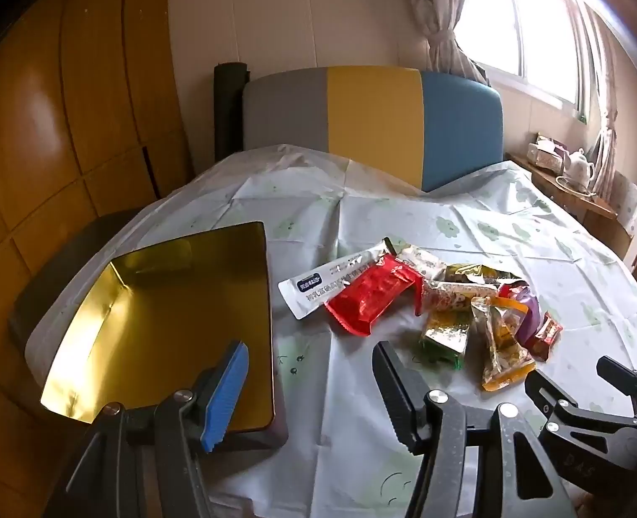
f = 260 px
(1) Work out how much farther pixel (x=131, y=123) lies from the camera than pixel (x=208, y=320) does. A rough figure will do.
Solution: 581 mm more distance.
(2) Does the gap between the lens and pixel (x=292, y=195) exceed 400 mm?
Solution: Yep.
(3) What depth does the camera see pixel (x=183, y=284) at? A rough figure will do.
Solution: About 335 mm from the camera.
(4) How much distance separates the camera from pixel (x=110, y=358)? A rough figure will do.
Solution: Approximately 230 mm.
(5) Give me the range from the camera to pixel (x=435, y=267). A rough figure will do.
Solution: Depth: 307 mm.
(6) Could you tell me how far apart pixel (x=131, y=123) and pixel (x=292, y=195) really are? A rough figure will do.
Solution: I'd say 1022 mm.
